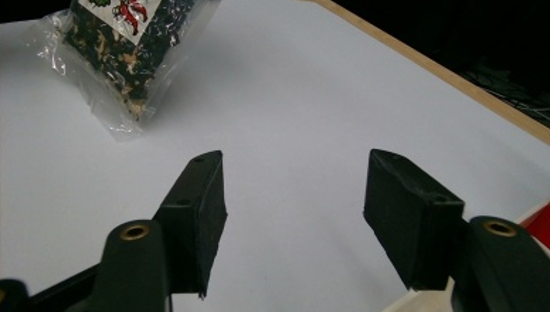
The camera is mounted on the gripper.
How far is the surface at <10, 85> from where the picture was taken?
[A] 69 cm [B] 33 cm [C] 16 cm [D] 144 cm

B

Check if the surface at <3, 182> is closer to camera than the surface at <173, 97>.
[A] Yes [B] No

A

From where this photo was taken, how far away is the surface at <152, 131>?
[A] 19 cm [B] 30 cm

B

which one closer to camera, the surface at <288, 229> or the surface at <277, 60>?
[A] the surface at <277, 60> [B] the surface at <288, 229>

B

Find the distance between the surface at <27, 91> and the camera.
[A] 32 cm [B] 48 cm

A

For the log: distance between the surface at <152, 131> and the surface at <288, 229>?
[A] 8 cm [B] 17 cm

B

Length of the straight line joining the surface at <173, 97> and the surface at <3, 182>?
[A] 63 cm [B] 26 cm [C] 41 cm [D] 17 cm

D

